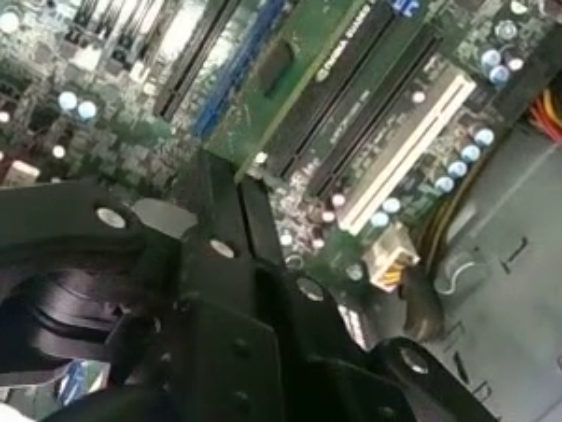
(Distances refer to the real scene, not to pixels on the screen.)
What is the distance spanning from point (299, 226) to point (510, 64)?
118mm

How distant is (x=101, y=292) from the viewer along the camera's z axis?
11.3 cm

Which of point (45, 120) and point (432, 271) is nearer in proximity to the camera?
point (45, 120)

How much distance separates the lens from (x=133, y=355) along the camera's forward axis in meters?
0.114

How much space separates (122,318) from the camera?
11.6cm

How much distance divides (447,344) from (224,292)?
8.94 inches

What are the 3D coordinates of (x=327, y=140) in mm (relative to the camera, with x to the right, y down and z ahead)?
(20, -32, 345)

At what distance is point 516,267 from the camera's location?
309 mm

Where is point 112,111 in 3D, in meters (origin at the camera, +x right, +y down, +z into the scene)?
(-0.076, -0.045, 0.329)

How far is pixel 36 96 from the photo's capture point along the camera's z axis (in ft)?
1.055

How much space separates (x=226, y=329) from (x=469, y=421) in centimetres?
4.5

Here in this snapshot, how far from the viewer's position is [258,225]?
5.87 inches

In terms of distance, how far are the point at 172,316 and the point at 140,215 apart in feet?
0.117

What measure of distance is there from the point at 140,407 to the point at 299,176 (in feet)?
0.892

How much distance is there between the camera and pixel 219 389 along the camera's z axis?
0.085m

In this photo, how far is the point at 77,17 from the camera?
30.2cm

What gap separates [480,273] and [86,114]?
18.2cm

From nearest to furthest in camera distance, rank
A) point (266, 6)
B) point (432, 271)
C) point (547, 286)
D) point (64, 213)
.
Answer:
point (64, 213) → point (547, 286) → point (266, 6) → point (432, 271)

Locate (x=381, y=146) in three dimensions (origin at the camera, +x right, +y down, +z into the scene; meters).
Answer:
(0.044, -0.029, 0.348)

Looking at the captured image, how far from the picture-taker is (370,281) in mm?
359

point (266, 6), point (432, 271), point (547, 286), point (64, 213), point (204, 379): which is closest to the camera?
point (204, 379)

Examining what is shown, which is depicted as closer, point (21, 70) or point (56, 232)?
point (56, 232)
